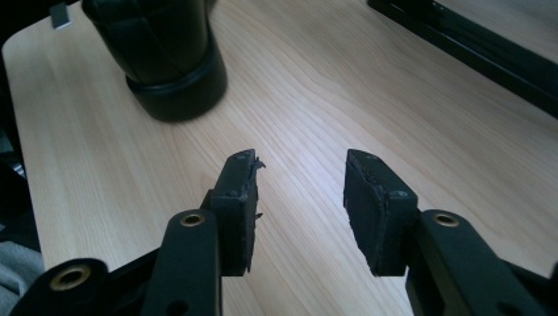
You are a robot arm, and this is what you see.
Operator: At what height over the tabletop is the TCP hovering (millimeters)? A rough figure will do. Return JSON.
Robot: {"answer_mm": 83}
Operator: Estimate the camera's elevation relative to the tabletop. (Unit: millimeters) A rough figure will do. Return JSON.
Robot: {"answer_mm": 186}
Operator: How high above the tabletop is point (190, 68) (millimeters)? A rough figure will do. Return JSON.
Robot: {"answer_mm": 39}
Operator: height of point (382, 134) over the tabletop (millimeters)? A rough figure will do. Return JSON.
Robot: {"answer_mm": 0}
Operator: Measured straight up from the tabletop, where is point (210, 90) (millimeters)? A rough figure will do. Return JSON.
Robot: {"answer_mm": 17}
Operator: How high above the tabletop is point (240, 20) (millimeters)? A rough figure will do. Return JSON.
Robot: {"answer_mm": 0}
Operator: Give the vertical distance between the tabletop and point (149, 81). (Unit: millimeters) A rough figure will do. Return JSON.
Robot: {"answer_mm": 42}
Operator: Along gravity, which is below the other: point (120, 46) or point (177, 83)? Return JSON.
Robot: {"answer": "point (177, 83)"}
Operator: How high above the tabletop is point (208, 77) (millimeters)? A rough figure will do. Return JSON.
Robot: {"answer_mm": 28}
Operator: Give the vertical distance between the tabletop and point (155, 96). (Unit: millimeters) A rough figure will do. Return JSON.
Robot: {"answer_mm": 32}
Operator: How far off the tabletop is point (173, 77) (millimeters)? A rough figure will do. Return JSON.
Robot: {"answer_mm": 40}
